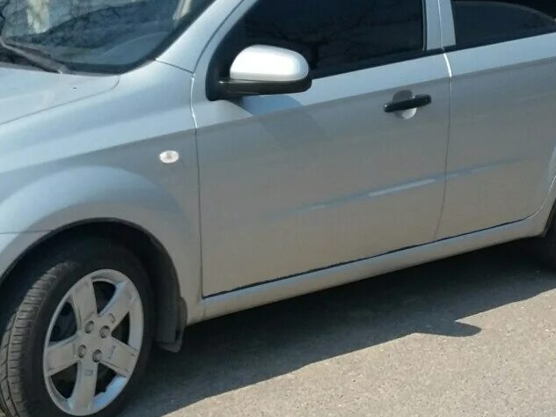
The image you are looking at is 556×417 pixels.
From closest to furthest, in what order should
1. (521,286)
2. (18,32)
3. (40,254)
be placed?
(40,254)
(18,32)
(521,286)

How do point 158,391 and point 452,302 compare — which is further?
point 452,302

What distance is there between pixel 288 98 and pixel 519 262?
2211 millimetres

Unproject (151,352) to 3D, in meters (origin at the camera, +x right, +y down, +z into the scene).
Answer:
(-0.49, 0.56, 5.49)

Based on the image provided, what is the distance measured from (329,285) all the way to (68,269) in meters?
1.34

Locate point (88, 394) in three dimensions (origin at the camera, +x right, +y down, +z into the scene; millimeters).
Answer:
(-630, 618, 4667)

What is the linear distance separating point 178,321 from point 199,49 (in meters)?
0.97

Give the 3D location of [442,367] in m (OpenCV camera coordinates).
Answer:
(0.64, 0.62, 5.44)

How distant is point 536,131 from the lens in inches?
240

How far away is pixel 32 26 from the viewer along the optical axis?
17.7 feet

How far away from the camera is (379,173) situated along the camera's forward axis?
5490mm

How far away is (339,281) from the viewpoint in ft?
18.2

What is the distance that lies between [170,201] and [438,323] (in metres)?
1.68

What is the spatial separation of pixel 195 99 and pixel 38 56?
25.9 inches

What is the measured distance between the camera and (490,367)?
17.9 ft

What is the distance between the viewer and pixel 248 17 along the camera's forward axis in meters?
5.11

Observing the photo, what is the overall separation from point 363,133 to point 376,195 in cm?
28

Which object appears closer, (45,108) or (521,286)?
(45,108)

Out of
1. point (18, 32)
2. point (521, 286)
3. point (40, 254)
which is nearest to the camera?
point (40, 254)

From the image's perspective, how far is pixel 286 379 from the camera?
5.29 m

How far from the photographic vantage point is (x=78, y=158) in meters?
4.53

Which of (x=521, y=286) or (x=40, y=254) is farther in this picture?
(x=521, y=286)

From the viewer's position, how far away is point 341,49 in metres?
5.42
